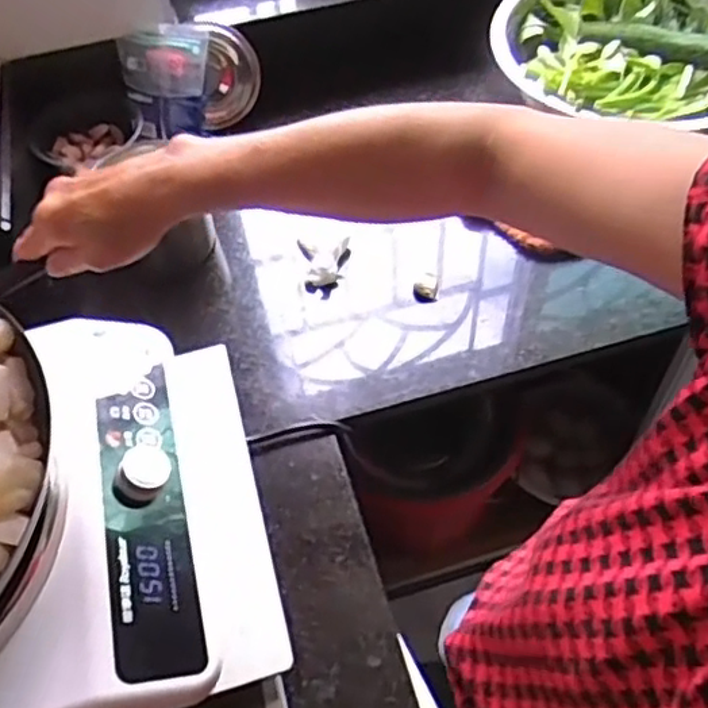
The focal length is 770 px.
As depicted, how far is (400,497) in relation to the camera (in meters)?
1.133

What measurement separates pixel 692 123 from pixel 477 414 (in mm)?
459

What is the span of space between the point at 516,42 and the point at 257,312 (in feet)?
1.713

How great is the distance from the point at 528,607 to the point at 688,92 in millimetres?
761

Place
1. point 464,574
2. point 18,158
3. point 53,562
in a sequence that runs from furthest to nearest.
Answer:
point 464,574
point 18,158
point 53,562

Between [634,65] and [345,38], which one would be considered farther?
[345,38]

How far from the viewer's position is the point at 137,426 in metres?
0.616

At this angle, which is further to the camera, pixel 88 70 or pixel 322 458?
pixel 88 70

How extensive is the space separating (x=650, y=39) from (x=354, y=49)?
1.355 feet

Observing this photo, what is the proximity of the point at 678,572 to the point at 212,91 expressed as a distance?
849 mm

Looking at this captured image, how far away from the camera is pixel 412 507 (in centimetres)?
114.4

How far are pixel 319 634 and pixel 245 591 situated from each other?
69 mm

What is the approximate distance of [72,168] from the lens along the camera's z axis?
35.52 inches

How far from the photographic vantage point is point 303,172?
0.446 metres

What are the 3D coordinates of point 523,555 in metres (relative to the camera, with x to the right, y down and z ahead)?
(0.129, 0.153, 0.599)

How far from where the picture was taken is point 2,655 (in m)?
0.519

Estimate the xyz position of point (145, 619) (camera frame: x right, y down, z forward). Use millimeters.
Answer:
(-142, 179, 536)

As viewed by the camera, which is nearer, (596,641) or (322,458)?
(596,641)

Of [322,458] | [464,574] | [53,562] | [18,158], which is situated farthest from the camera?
[464,574]

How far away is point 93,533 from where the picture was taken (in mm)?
560

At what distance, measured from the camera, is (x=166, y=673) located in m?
0.518

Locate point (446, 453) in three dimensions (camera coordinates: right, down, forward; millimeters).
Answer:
(134, 142, 1128)

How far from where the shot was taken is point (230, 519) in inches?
26.73
